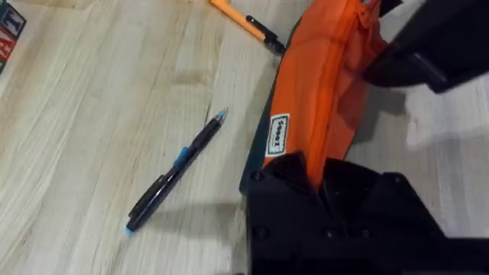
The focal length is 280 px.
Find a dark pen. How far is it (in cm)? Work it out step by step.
Pixel: (176, 172)
Opposite edges: (127, 230), (223, 110)
Span in the image = √((223 − 127)² + (230 − 110)²) = 154 px
Real span ≈ 14.1 cm
Distance = focal length × real span / span in the image = 280 × 14.1 / 154 = 25.6 cm
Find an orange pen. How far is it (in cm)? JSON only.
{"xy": [245, 18], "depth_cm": 31.7}
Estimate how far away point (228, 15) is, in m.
0.328
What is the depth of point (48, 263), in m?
0.243
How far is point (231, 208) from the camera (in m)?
0.255
